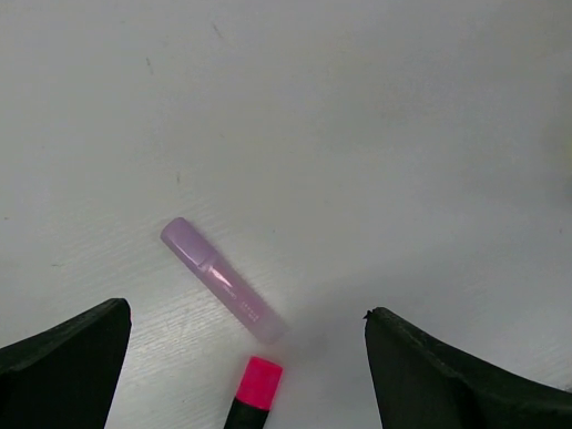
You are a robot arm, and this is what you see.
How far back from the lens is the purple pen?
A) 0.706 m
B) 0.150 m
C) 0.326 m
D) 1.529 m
C) 0.326 m
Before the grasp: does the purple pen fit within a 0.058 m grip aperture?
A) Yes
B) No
A) Yes
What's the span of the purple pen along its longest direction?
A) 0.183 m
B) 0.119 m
B) 0.119 m
